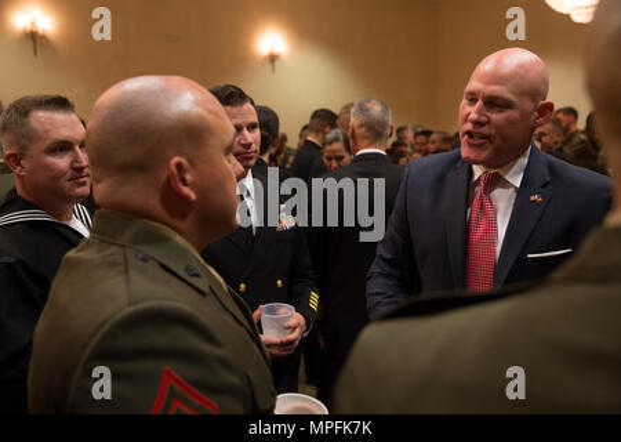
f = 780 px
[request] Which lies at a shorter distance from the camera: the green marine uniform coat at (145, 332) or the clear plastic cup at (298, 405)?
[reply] The green marine uniform coat
